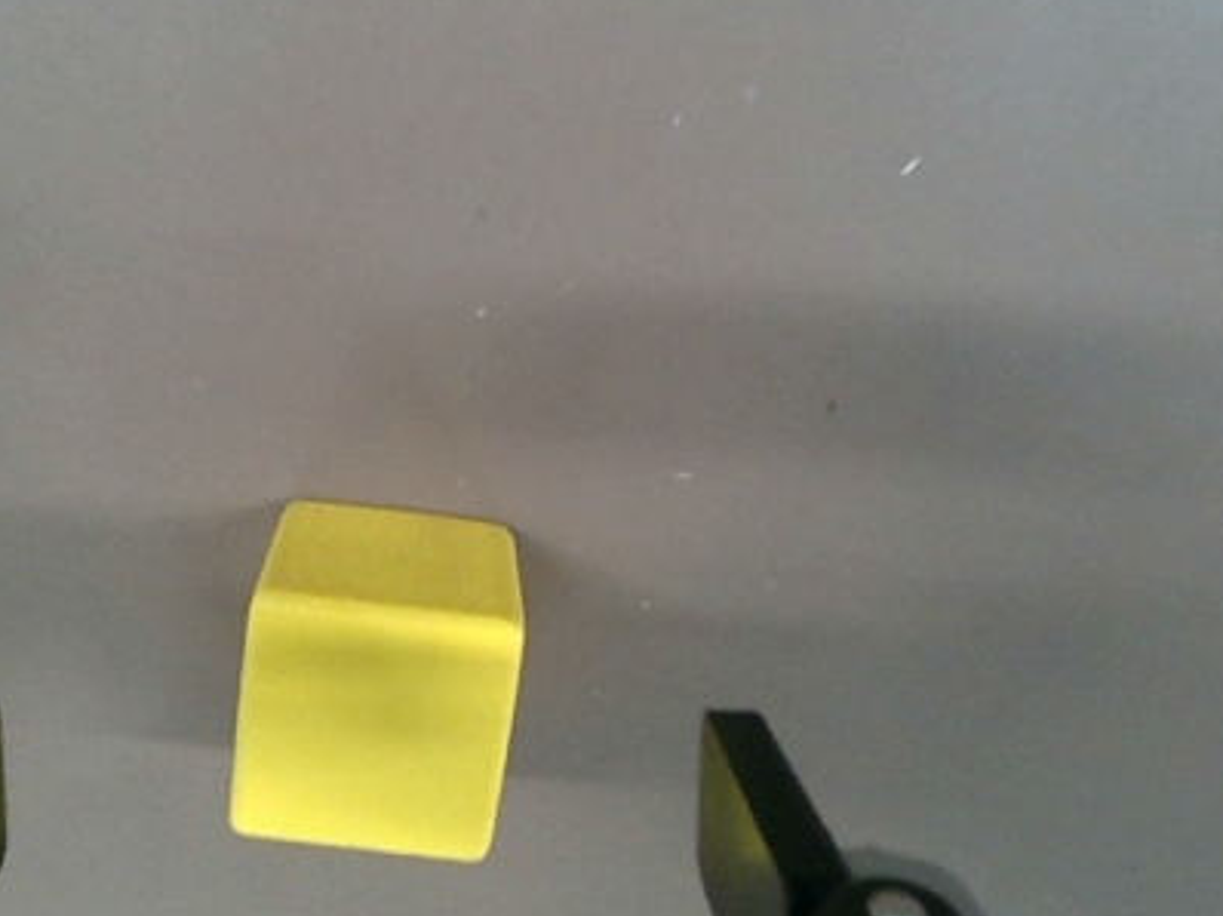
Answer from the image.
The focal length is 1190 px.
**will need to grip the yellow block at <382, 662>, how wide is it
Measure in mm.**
50 millimeters

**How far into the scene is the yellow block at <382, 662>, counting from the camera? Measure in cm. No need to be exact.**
22 centimeters

